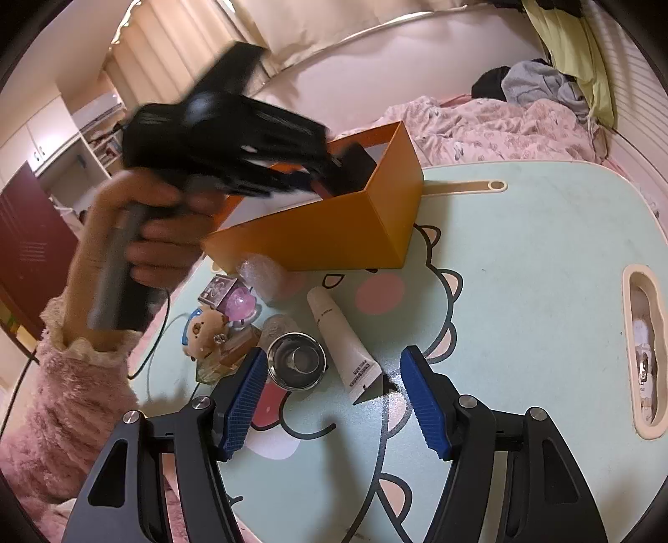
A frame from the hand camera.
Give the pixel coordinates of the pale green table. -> <522, 251>
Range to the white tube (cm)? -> 14.4 cm
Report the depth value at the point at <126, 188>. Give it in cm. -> 9.5 cm
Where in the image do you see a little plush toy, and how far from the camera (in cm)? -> <207, 330>, 20.4 cm
